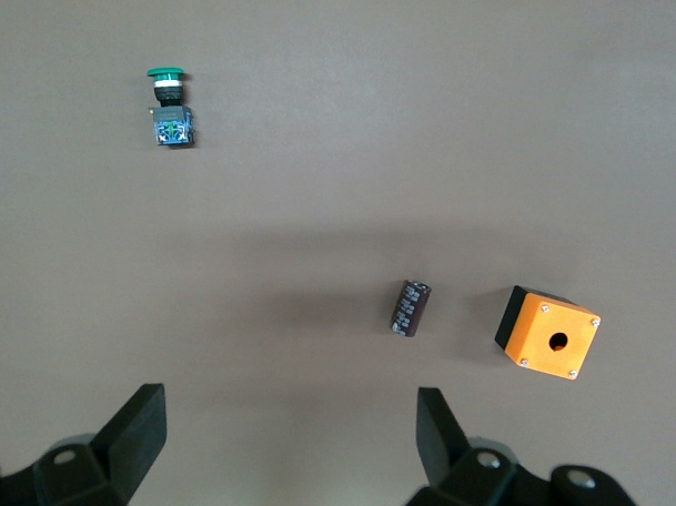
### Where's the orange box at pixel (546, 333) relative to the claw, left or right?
right

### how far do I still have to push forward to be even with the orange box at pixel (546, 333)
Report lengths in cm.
29.0

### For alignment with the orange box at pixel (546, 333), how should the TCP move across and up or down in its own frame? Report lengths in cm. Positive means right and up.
[25.5, -7.4]

